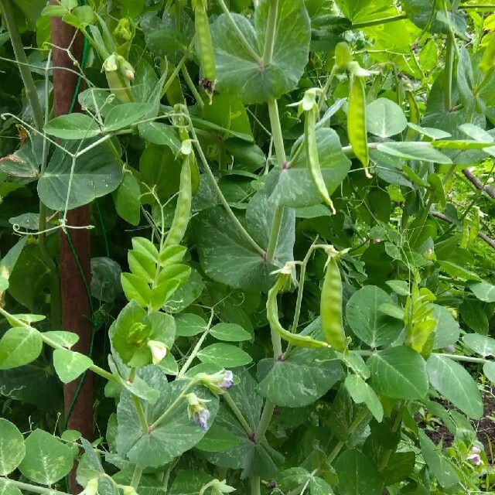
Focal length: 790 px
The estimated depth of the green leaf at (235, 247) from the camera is 56cm.
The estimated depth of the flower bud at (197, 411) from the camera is 46cm.
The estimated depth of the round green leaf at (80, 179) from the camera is 55cm.
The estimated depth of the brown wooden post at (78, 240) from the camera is 58cm.
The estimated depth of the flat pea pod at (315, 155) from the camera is 44cm.
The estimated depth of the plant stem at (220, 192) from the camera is 53cm.
